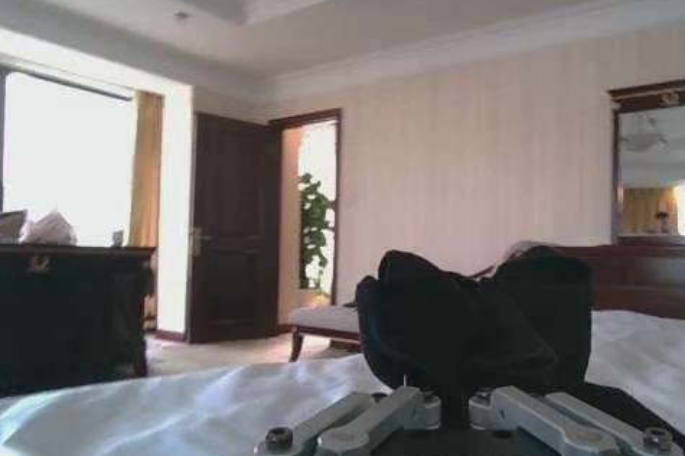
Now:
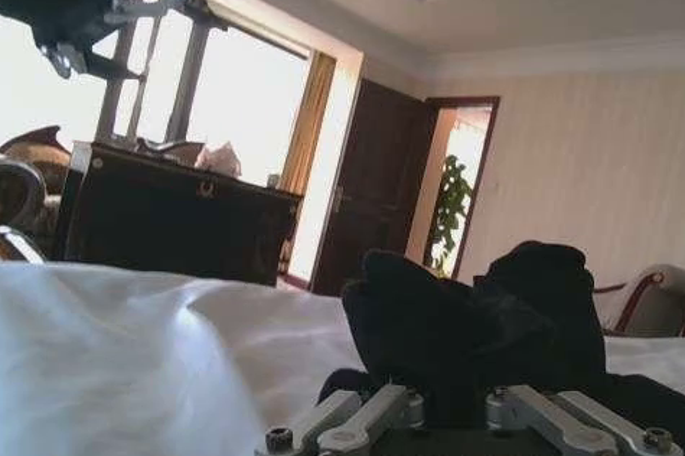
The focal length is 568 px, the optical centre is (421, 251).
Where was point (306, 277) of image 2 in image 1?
[179, 329]
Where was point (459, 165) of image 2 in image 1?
[315, 182]
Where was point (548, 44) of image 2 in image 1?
[376, 50]
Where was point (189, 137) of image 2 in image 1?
[7, 207]
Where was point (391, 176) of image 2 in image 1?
[248, 206]
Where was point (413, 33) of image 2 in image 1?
[240, 58]
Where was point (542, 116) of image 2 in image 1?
[386, 120]
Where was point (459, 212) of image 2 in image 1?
[325, 228]
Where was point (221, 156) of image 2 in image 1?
[49, 225]
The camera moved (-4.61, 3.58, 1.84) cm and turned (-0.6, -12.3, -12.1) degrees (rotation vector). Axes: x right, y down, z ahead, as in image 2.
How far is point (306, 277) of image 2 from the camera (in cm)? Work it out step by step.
Match in image 1: (179, 329)
Lens distortion: small
Corrected for the turn = (179, 329) rotated by (0.6, 12.3, 12.1) degrees = (303, 281)
Disparity in y = 281 − 277 = 4 px, too small to triangulate
Depth by eye ≈ 510.5 cm
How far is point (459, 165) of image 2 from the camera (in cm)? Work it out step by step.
Match in image 1: (315, 182)
Lens distortion: small
Corrected for the turn = (315, 182) rotated by (0.6, 12.3, 12.1) degrees = (454, 169)
Disparity in x = 454 − 459 = -5 px, too small to triangulate
Depth by eye ≈ 537.9 cm
